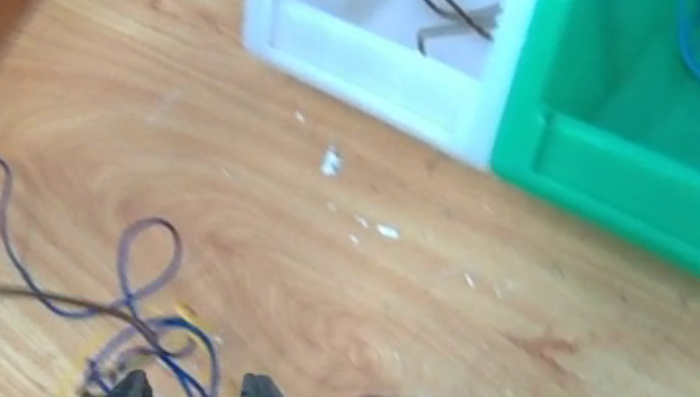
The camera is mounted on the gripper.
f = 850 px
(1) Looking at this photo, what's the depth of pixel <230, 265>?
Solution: 0.35 m
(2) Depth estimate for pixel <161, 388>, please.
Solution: 0.33 m
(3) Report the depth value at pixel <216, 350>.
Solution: 0.33 m
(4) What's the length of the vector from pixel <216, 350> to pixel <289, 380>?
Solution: 0.03 m
